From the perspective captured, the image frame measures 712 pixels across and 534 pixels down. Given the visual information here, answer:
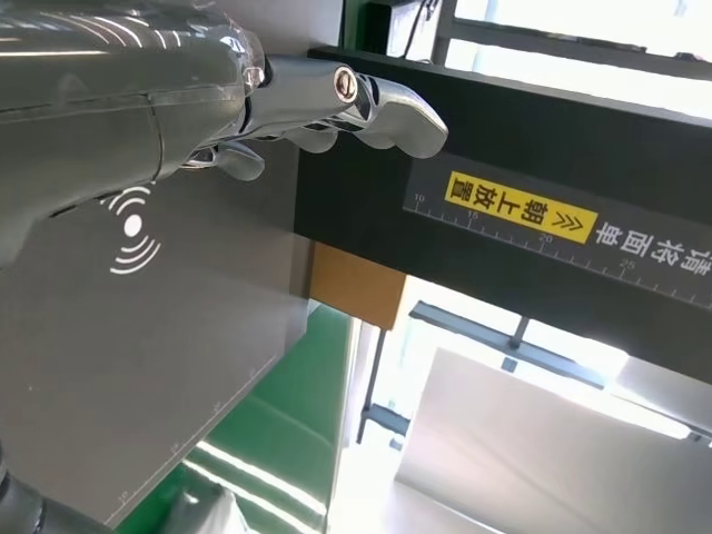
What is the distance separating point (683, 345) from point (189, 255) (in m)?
0.315

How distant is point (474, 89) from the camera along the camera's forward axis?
305mm

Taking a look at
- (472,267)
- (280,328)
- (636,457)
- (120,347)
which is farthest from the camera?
(636,457)

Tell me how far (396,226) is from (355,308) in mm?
185

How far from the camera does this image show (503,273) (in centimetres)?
34.7

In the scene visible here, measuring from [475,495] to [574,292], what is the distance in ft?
12.320

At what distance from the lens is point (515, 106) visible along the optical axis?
0.299 metres

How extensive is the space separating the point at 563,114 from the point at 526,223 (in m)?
0.071

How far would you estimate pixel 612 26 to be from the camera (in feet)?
9.471

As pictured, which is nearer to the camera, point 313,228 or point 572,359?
point 313,228

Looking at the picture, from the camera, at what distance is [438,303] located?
3768 millimetres

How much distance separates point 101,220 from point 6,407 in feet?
0.305

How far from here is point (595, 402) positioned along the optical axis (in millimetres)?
2955

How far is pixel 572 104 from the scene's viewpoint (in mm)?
286

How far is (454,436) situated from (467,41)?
106.76 inches

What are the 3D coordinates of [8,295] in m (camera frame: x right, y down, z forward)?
(-0.141, 0.012, 0.183)

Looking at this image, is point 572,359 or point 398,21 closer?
point 398,21

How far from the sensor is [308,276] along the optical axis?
506 mm

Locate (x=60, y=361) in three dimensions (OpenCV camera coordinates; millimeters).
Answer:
(-143, 46, 220)

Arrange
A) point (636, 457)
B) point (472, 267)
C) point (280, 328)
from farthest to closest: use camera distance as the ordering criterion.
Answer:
1. point (636, 457)
2. point (280, 328)
3. point (472, 267)

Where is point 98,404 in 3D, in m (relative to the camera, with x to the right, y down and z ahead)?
(-0.144, 0.077, 0.255)

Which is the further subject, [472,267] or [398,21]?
[398,21]

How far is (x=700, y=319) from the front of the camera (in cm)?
30.3
